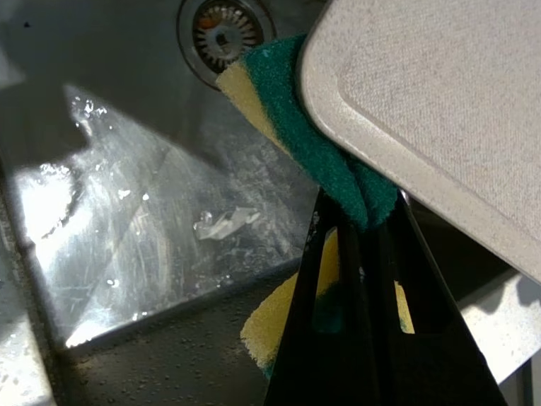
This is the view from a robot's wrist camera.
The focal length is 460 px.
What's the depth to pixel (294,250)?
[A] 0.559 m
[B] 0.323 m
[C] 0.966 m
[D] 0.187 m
[A]
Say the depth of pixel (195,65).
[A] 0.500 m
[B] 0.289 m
[A]
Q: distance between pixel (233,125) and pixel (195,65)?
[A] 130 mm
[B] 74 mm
[B]
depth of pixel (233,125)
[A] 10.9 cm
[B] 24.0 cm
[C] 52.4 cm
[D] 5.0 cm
[C]
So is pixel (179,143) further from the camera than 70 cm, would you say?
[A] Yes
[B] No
[B]
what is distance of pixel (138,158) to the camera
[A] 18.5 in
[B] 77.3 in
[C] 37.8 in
[A]
